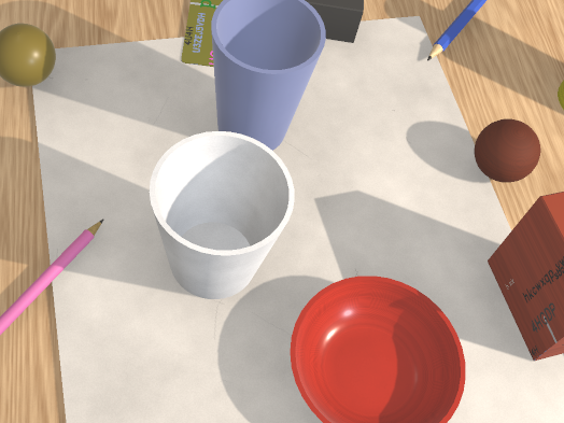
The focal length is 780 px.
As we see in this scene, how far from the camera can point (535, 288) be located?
47.3cm

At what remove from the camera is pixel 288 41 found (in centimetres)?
50.8

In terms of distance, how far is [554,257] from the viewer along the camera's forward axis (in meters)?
0.447

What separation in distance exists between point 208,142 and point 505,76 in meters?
0.281

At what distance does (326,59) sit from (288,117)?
0.102 meters

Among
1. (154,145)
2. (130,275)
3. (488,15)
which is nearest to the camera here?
(130,275)

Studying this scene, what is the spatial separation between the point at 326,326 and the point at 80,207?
0.175 metres

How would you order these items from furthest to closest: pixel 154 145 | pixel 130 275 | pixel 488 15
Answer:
pixel 488 15, pixel 154 145, pixel 130 275

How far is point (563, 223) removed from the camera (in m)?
0.442

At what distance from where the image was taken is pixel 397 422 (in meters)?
0.451

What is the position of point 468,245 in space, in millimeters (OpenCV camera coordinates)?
(125, 23, 527)

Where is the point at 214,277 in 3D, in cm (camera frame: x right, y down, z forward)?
(-3.8, 3.7, 43.9)

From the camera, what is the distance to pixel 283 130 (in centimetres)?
52.5

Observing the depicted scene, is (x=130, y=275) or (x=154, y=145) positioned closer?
(x=130, y=275)

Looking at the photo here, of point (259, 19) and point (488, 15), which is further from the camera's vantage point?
point (488, 15)

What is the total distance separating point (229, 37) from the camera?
49.8 centimetres

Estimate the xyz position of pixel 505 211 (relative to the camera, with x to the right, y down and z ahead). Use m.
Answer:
(0.155, 0.000, 0.548)

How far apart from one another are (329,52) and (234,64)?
0.163m

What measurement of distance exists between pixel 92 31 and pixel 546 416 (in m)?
0.408

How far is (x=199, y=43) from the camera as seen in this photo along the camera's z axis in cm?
58.2

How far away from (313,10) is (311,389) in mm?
227

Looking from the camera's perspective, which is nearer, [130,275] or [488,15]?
[130,275]

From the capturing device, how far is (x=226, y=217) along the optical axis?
1.639 ft
